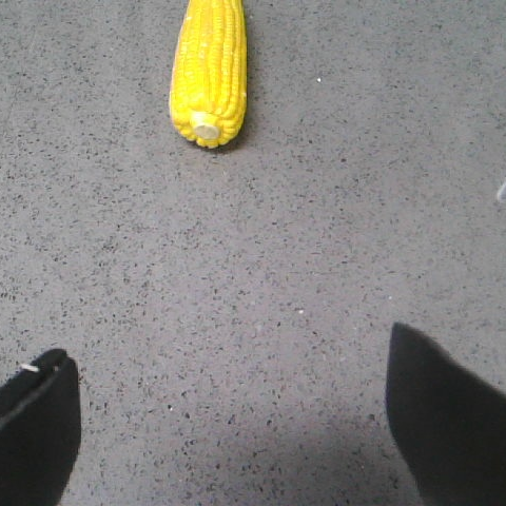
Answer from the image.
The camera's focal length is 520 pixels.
The forward distance from the fingertips along the gripper's axis to the corn is 24.3cm.
Laterally, the corn lies away from the gripper tips by 1.7cm to the left.
In the gripper's frame, the corn sits relative to its pointing line, up or down, at 4.1cm up.
